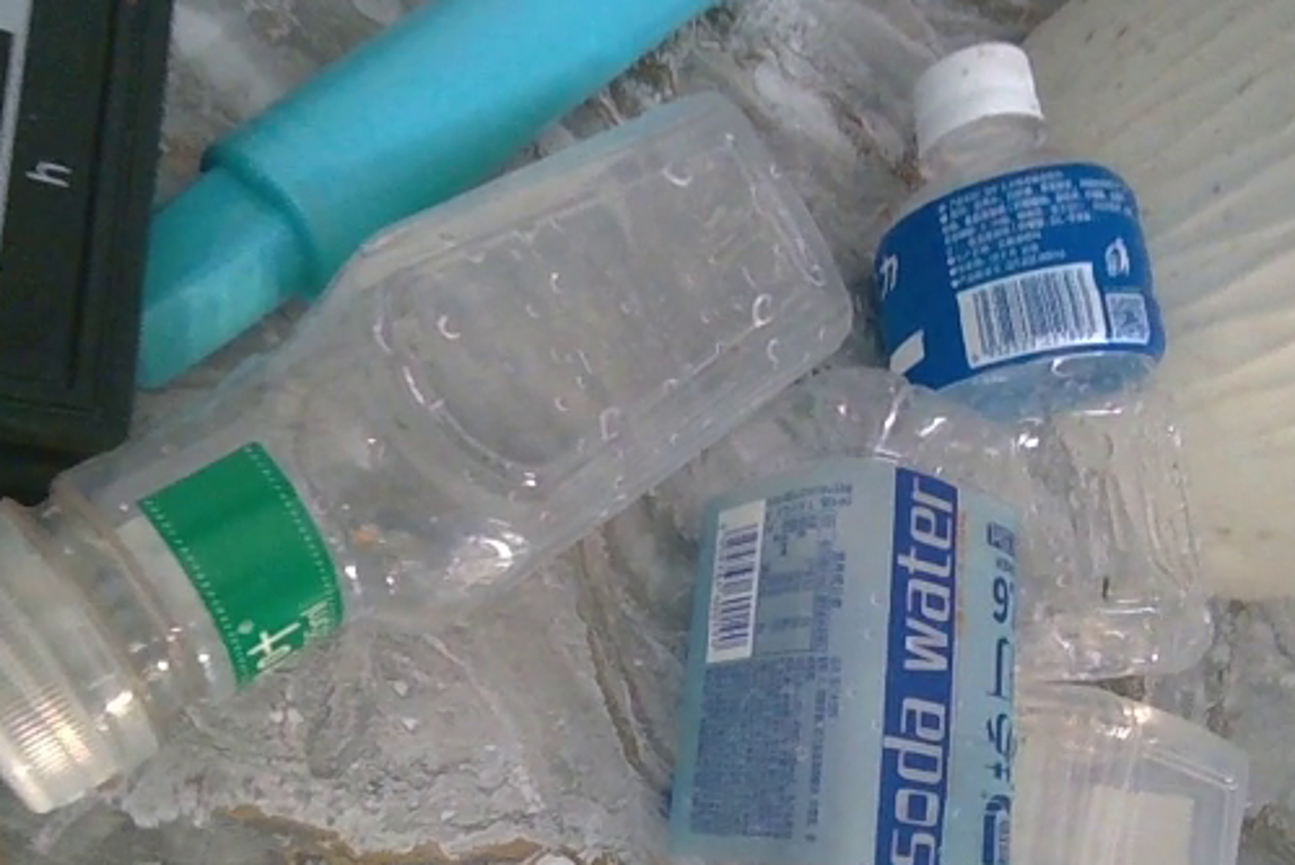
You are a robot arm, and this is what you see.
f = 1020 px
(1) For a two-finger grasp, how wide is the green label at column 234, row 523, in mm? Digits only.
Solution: 18
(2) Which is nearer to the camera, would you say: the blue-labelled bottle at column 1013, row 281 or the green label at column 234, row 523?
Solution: green label
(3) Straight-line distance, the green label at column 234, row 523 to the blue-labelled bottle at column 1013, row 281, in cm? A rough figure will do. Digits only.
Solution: 18
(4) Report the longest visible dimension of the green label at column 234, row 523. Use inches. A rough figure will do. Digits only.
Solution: 1
